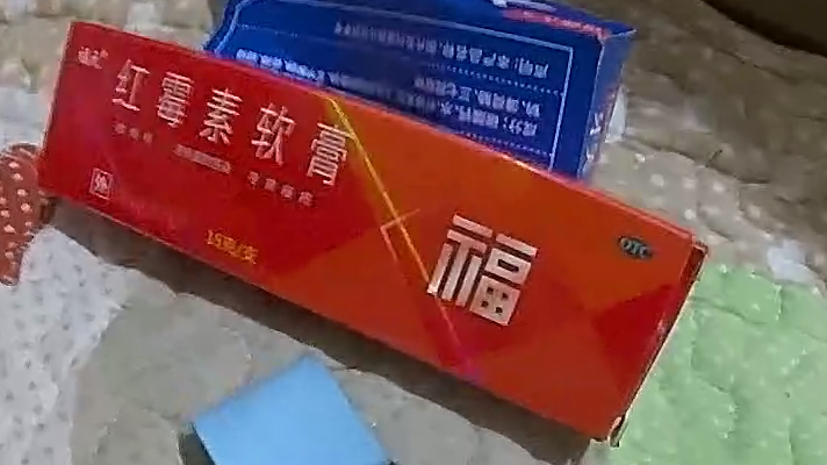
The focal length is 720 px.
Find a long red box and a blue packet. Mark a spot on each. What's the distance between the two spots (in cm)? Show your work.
Long red box: pixel (489, 267), depth ≈ 11.9 cm
Blue packet: pixel (340, 5), depth ≈ 15.3 cm
Gap across the image ≈ 6.9 cm
Depth gap = 15.3 − 11.9 = 3.4 cm
Total distance = √(gap across the image² + depth gap²) = √(6.9² + 3.4²) = 7.7 cm
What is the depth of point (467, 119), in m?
0.138
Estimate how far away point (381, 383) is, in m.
0.138
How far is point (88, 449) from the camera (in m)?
0.132
